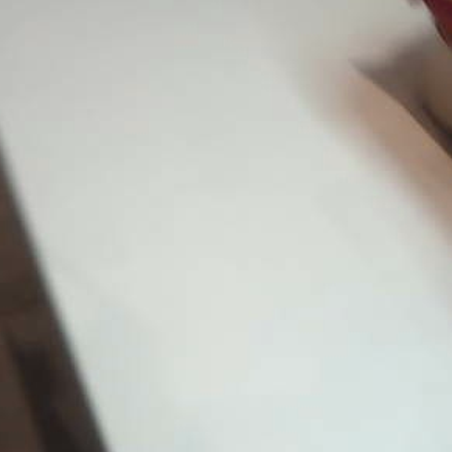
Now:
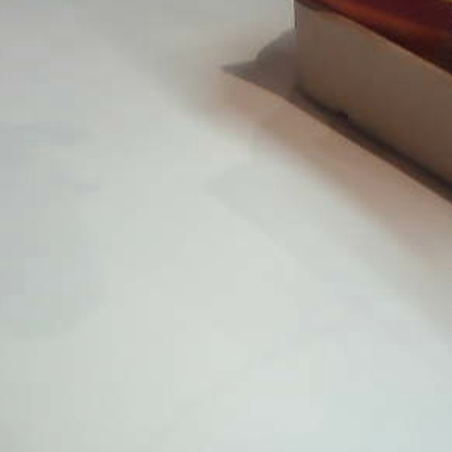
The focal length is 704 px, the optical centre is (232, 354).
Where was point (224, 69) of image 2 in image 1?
[354, 64]
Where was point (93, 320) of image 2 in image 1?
[209, 316]
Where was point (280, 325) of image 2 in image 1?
[359, 345]
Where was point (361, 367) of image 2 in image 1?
[418, 396]
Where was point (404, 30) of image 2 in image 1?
out of view
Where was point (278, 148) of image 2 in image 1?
[390, 162]
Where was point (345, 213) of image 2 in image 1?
[436, 242]
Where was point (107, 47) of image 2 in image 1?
[252, 24]
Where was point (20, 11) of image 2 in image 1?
out of view
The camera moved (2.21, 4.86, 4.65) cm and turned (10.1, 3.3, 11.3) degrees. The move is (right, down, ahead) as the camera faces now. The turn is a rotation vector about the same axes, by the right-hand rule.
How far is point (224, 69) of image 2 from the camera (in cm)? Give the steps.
In image 1: (354, 64)
Lens distortion: small
Corrected for the turn = (354, 64) rotated by (-10.1, -3.3, -11.3) degrees = (264, 188)
Parallax in y = 188 − 69 = 119 px
Pixels from centre = 188 − 354 = -166 px
Depth = (focal length × move down − pixels from centre × move ahead) / parallax = (704 × 4.86 − (-166) × 4.65) / 119 = (3421.44 − (-771.9)) / 119 = 4193.34 / 119 = 35.2 cm
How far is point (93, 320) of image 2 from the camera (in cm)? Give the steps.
In image 1: (209, 316)
Lens distortion: small
Corrected for the turn = (209, 316) rotated by (-10.1, -3.3, -11.3) degrees = (173, 449)
Parallax in y = 449 − 320 = 129 px
Pixels from centre = 449 − 354 = 95 px
Depth = (focal length × move down − pixels from centre × move ahead) / parallax = (704 × 4.86 − 95 × 4.65) / 129 = (3421.44 − 441.75) / 129 = 2979.69 / 129 = 23.1 cm
